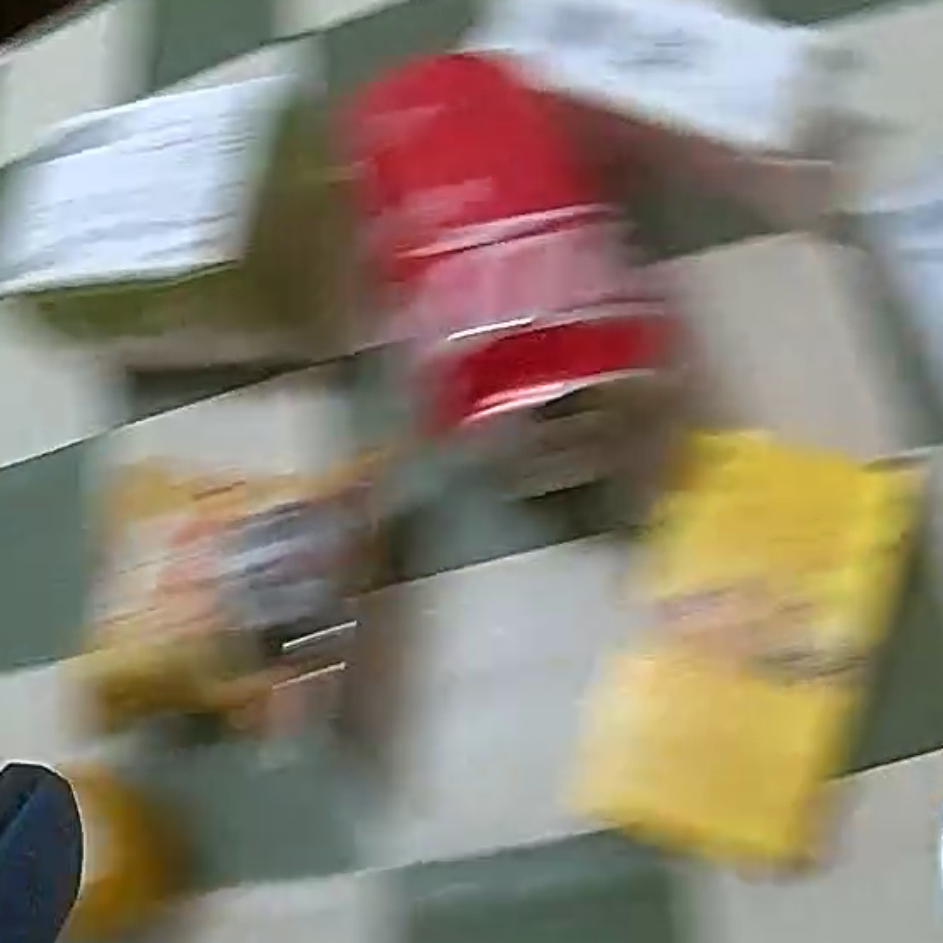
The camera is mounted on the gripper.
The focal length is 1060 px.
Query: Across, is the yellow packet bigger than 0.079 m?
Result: No
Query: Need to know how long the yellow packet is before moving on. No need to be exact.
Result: 0.10 m
